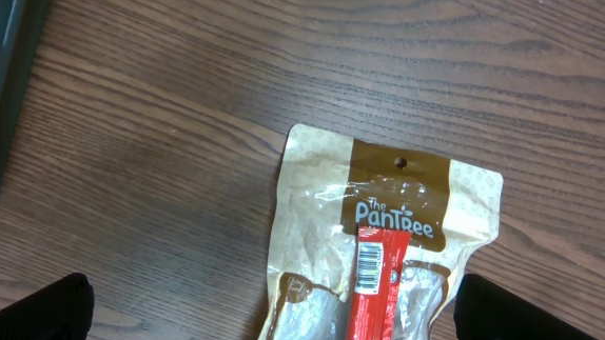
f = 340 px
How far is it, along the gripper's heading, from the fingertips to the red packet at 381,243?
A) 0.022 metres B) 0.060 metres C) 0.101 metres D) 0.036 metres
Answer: C)
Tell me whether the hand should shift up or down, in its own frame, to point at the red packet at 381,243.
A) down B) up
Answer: A)
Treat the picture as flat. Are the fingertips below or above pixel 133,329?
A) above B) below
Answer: A)
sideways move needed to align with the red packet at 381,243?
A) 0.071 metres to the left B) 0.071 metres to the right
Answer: B)
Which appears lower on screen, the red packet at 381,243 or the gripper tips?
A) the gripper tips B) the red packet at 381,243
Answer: A)
